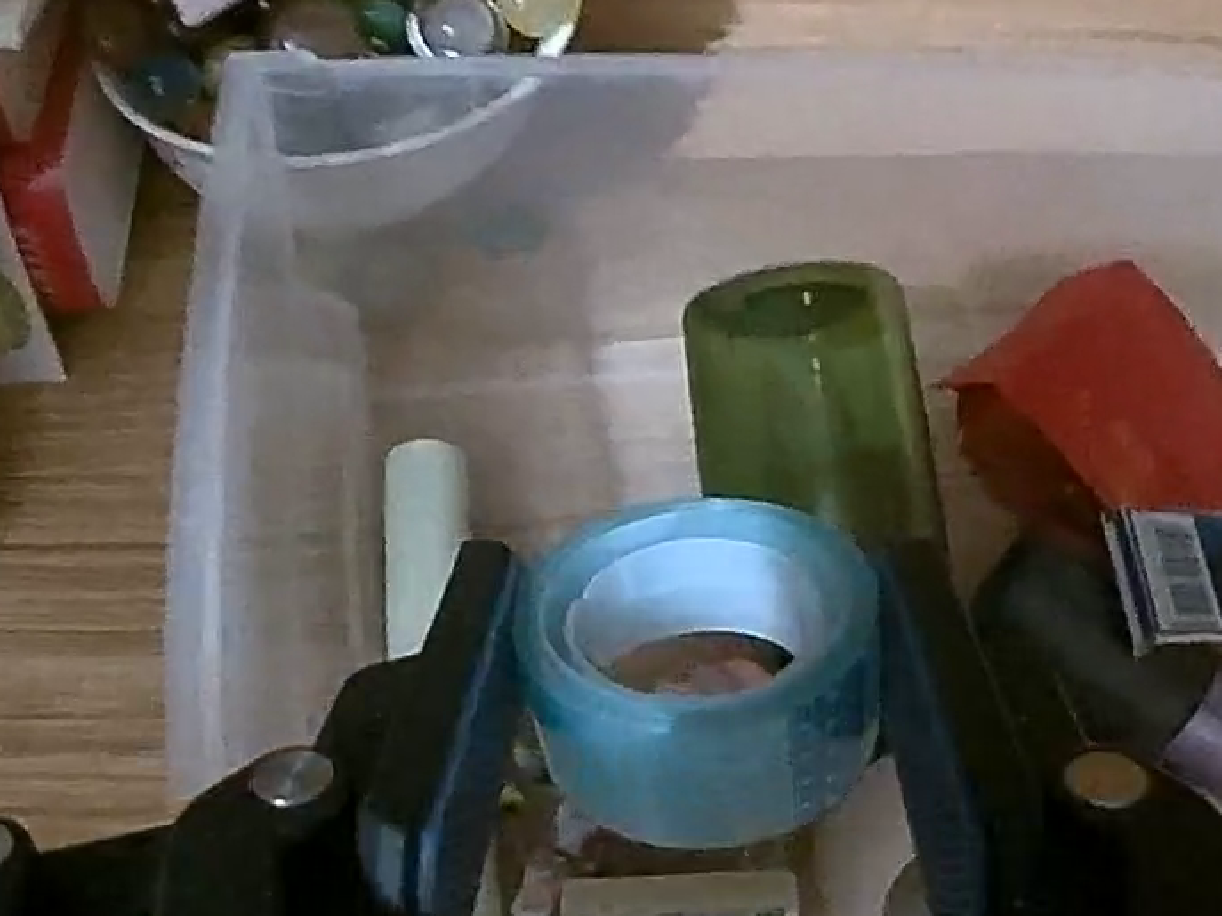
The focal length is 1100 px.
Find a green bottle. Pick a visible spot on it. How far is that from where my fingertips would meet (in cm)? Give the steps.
Where the fingertips would meet: pixel (703, 584), depth ≈ 13.1 cm
Green bottle: pixel (799, 354), depth ≈ 18.3 cm
Forward = object depth - fingertip depth = 18.3 - 13.1 = 5.2 cm
Right of the fingertips ≈ 1.6 cm
Down from the fingertips ≈ -2.5 cm
Straight-line distance = √(forward² + right² + down²) = √(5.2² + 1.6² + (-2.5)²) = 6.0 cm
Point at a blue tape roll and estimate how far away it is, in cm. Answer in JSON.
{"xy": [671, 772], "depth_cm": 10.1}
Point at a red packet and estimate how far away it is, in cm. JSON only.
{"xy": [1096, 409], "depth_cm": 21.2}
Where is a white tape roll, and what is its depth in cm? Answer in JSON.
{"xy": [868, 875], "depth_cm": 14.2}
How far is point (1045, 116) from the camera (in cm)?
21.1
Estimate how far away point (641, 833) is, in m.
0.107
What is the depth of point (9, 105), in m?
0.165
